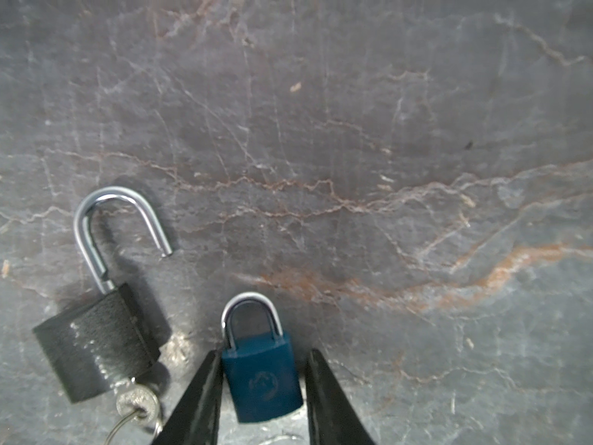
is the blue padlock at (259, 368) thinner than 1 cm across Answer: no
